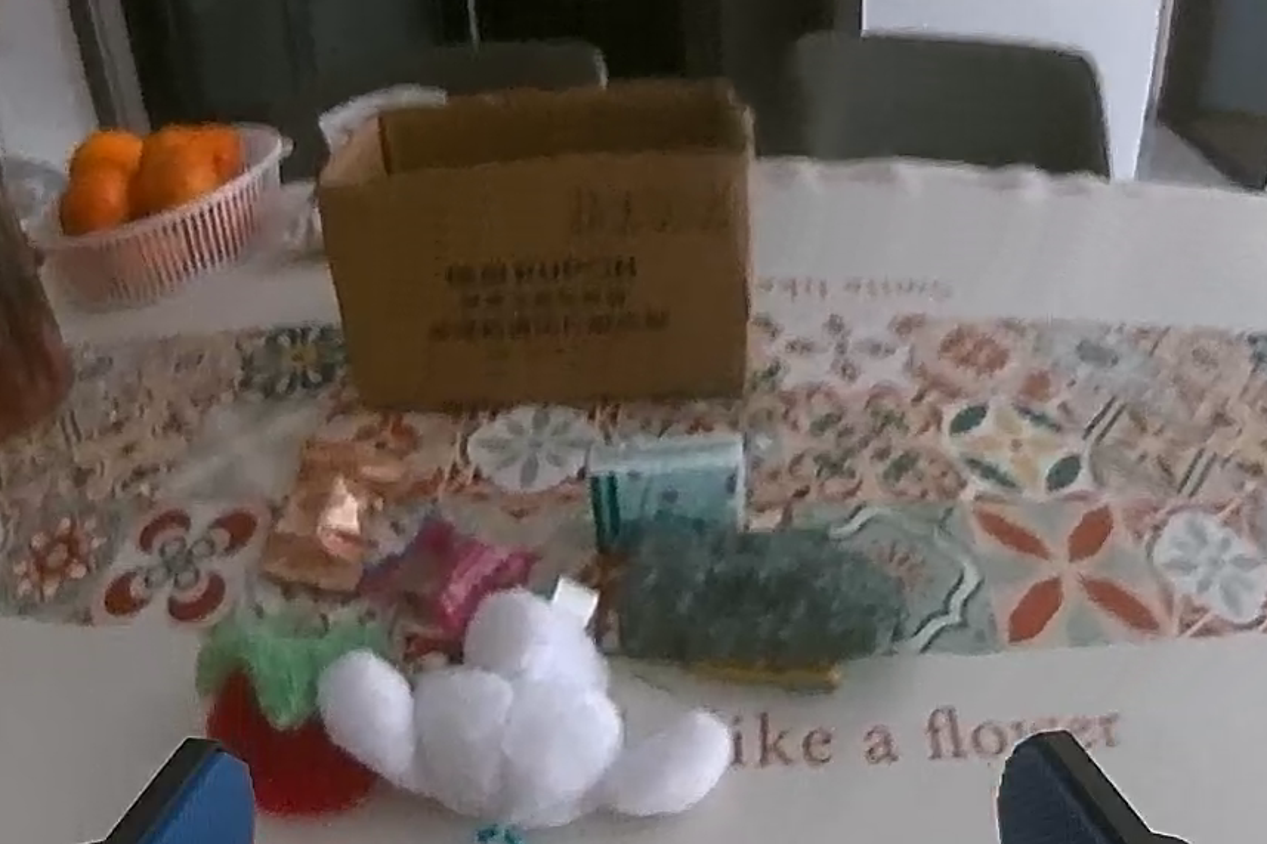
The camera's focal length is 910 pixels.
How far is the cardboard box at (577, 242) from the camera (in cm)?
49.8
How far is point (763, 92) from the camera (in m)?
1.796
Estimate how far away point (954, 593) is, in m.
0.413
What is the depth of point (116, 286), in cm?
69.6
